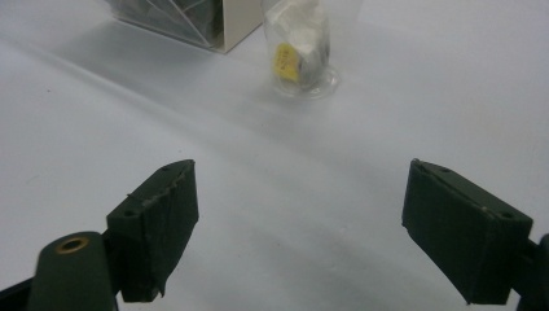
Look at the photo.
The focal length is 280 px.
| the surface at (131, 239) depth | 6.3 centimeters. |
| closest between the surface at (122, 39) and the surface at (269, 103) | The surface at (269, 103). |
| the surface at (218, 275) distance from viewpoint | 12.2 centimeters. |
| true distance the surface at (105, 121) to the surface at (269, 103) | 10.6 centimeters. |
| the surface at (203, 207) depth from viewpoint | 14.1 centimeters. |
